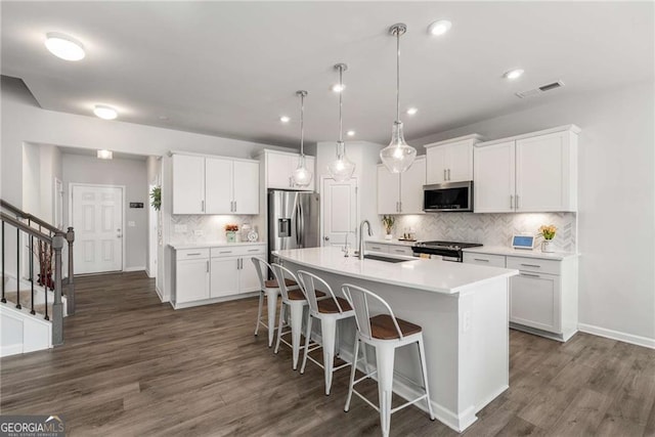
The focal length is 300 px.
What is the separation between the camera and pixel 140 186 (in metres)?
7.46

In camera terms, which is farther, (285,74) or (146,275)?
(146,275)

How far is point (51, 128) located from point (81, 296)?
109 inches

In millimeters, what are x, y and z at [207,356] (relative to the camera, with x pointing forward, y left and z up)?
(3002, 1193, -1371)

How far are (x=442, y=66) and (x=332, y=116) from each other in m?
1.74

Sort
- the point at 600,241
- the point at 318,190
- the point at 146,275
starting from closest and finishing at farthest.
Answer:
the point at 600,241, the point at 318,190, the point at 146,275

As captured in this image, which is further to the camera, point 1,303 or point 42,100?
point 42,100

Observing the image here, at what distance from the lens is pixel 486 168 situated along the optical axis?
416 centimetres

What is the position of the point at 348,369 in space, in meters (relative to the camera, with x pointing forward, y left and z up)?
(2.73, -0.19, -1.37)

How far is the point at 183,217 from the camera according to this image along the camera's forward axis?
5.11 meters

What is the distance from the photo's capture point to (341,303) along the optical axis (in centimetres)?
269

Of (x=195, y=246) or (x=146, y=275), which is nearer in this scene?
(x=195, y=246)

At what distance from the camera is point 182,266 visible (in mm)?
4543

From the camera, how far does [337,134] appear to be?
203 inches

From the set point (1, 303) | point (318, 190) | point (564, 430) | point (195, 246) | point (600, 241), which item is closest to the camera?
point (564, 430)

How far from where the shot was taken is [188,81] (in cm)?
318

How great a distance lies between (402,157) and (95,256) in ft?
24.9

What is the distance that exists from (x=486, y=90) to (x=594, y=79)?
1.00 m

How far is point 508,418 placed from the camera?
2.07m

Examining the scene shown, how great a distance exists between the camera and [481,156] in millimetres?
4207

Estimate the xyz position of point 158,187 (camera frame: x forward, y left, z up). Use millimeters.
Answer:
(5523, 3093, 561)

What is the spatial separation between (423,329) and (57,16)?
3.42 m

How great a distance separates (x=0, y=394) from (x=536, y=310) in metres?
5.03
